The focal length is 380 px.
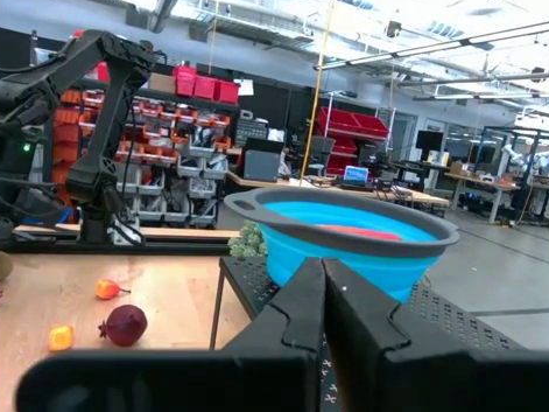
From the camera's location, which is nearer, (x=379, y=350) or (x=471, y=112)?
(x=379, y=350)

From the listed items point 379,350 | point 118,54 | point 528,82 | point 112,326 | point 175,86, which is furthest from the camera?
point 528,82

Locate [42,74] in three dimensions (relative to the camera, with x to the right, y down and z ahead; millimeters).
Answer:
(-342, -194, 561)

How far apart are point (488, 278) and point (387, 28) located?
3507mm

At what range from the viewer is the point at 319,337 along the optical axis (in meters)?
0.063

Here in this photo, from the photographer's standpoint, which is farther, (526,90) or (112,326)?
(526,90)

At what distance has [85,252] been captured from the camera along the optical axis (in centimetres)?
71.7

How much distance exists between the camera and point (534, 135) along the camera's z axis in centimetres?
573.8

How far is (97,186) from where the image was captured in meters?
0.683

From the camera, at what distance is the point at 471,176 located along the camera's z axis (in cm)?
579.5

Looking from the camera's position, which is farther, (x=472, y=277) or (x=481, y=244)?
(x=481, y=244)

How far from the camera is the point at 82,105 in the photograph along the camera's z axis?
2.439 m

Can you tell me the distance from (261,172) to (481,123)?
5.095 m

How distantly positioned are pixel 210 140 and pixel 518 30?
4482mm

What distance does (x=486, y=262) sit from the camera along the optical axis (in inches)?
170.72

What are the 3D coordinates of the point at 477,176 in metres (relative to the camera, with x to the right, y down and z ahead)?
(3.182, -0.457, 5.838)

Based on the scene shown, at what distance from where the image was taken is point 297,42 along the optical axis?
5.534 metres

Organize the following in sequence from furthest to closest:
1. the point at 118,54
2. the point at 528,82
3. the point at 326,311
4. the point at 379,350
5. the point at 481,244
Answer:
the point at 528,82, the point at 481,244, the point at 118,54, the point at 326,311, the point at 379,350

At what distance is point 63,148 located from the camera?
8.486 ft

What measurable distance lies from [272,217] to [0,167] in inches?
17.34

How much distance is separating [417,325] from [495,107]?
7130 millimetres

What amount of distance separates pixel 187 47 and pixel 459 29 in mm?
3778

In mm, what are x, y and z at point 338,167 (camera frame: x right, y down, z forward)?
(849, -508, 4998)
